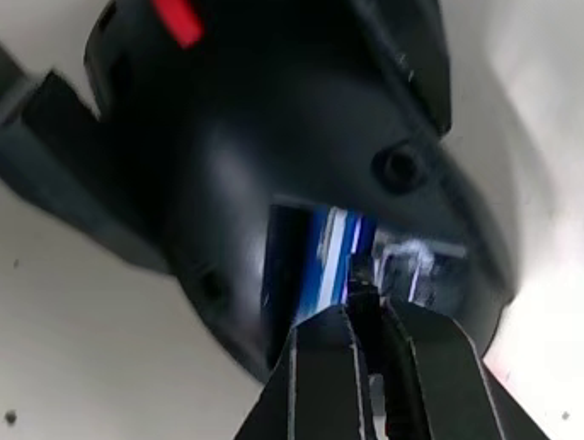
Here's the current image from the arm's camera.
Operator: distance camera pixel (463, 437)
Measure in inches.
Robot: 2.5 inches
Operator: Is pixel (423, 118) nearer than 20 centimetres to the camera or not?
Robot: yes
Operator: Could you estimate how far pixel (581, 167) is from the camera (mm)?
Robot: 131 millimetres
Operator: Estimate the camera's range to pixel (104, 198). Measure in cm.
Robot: 12.5 centimetres
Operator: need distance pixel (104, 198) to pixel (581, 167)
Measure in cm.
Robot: 9.2 centimetres
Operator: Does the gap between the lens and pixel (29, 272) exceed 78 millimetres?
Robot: yes
